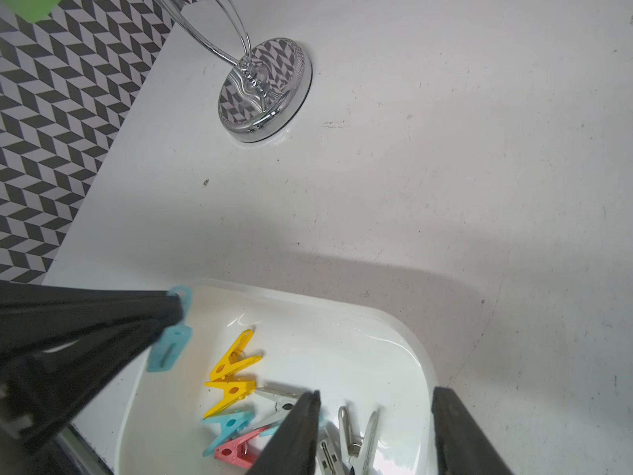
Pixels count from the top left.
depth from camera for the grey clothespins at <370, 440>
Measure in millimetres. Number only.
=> 190
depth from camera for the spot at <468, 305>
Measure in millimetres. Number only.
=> 188
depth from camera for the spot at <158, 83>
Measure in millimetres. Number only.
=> 528
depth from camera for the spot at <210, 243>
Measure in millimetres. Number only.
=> 335
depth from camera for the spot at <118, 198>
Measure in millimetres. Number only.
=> 467
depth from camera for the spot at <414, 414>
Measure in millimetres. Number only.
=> 183
